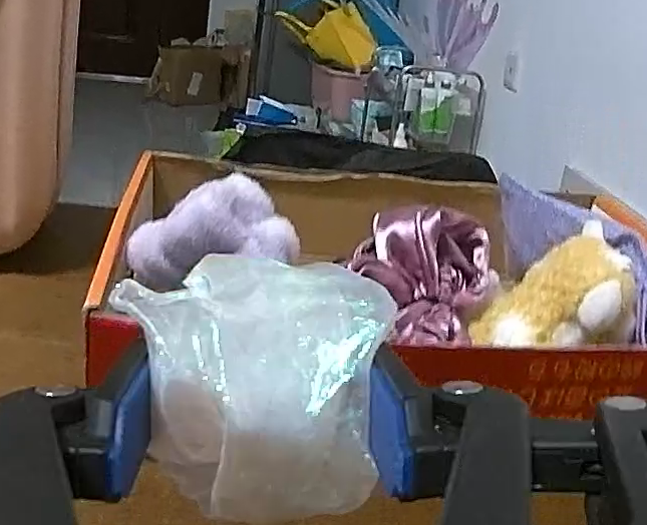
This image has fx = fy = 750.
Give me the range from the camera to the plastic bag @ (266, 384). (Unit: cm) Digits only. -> 12.8
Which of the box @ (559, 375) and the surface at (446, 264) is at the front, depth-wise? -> box @ (559, 375)
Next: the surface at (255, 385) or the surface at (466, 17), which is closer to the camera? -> surface at (255, 385)
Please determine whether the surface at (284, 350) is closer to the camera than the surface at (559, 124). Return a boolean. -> True
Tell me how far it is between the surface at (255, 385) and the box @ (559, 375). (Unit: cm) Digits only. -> 21.3
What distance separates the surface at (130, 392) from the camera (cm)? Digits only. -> 11.7
